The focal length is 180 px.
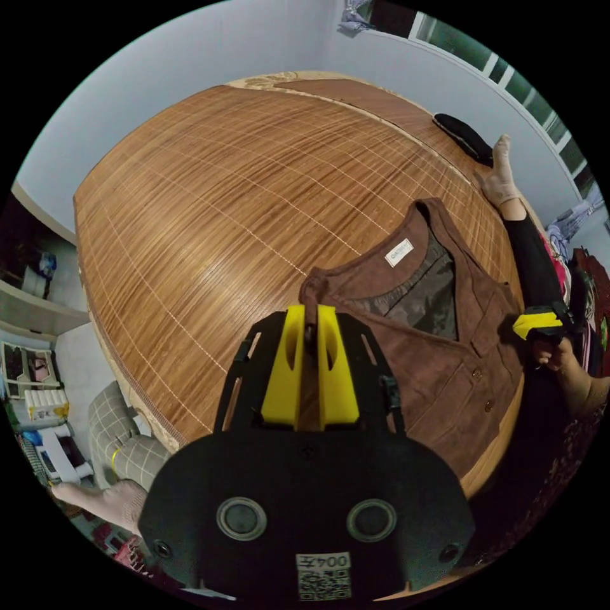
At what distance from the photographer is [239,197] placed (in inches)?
9.11

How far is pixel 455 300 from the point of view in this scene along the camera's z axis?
8.73 inches

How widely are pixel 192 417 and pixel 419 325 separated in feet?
1.022

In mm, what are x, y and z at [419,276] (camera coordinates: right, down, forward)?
(160, -49, 225)

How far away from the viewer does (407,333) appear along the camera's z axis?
204 millimetres

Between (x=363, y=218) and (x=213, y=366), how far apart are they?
287mm

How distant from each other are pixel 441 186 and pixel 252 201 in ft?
1.377

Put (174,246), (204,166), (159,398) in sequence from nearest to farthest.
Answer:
(159,398) < (174,246) < (204,166)

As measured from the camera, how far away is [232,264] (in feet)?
0.693

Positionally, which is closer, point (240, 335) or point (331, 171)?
point (240, 335)

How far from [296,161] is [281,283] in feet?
0.778

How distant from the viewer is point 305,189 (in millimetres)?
244

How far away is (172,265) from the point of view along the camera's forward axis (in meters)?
0.203

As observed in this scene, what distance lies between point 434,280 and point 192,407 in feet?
1.217

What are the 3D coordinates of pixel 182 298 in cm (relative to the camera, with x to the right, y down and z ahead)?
(-15.8, -1.6, 19.6)

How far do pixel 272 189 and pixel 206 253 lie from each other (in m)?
0.139

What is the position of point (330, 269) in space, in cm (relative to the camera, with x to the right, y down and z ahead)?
(2.8, -5.1, 21.5)

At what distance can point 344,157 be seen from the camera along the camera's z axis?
0.269m

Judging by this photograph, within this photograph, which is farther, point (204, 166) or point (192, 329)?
point (204, 166)

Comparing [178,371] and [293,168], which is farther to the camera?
[293,168]

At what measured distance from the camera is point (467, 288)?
230 millimetres

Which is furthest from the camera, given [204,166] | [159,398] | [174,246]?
[204,166]

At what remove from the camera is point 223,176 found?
0.780 ft
